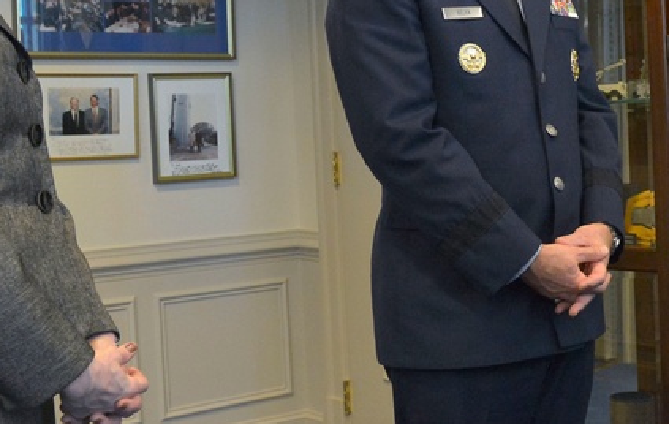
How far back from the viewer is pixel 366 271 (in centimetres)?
438

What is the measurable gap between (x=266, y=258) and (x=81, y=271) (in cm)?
326

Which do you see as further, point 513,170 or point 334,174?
point 334,174

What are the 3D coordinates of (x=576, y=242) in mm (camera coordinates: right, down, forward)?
(363, 48, 1720)

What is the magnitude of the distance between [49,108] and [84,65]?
194mm

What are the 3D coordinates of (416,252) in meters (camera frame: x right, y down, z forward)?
(0.13, 0.06, 1.76)

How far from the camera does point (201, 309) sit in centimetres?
452

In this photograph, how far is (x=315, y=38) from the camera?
179 inches

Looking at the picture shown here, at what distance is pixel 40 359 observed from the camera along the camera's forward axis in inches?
47.6

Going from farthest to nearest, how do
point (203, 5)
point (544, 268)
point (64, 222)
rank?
1. point (203, 5)
2. point (544, 268)
3. point (64, 222)

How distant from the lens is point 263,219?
15.2 feet

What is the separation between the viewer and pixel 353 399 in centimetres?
450

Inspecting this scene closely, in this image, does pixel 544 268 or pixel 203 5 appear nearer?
pixel 544 268

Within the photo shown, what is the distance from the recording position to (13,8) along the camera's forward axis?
4146mm

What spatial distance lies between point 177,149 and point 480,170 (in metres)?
2.82

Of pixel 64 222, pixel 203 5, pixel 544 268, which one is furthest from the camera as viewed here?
pixel 203 5

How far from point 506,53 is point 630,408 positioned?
52.4 inches

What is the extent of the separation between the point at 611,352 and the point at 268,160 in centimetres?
212

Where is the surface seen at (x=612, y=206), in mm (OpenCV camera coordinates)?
(444, -7, 1819)

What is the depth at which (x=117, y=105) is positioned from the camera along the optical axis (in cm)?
432

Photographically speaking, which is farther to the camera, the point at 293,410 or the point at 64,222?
the point at 293,410

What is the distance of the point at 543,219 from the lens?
176 centimetres

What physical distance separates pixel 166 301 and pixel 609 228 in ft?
9.42
